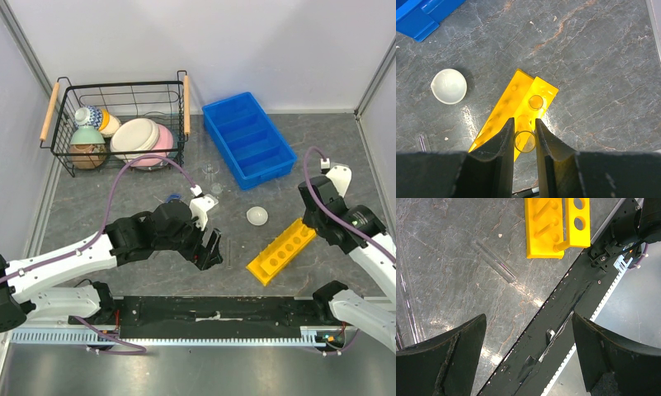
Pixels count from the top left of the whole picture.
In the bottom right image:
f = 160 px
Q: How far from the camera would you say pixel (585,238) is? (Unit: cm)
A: 25.2 centimeters
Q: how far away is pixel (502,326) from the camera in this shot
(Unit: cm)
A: 30.6 centimeters
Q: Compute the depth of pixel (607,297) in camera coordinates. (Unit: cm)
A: 39.1 centimeters
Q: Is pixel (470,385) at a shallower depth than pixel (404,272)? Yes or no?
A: Yes
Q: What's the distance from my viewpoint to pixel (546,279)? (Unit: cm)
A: 33.4 centimeters
